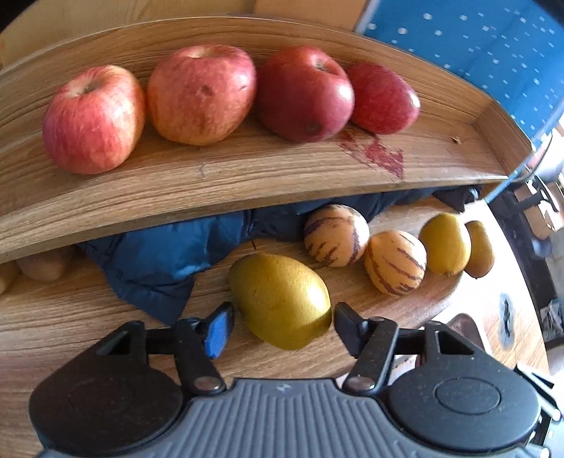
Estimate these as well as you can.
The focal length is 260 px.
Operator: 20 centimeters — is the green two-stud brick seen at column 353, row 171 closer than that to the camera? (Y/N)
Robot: This photo doesn't show any green two-stud brick.
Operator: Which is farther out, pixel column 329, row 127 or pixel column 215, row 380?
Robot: pixel column 329, row 127
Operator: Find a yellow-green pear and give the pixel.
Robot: column 282, row 299
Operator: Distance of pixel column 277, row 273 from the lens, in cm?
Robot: around 13.1 centimeters
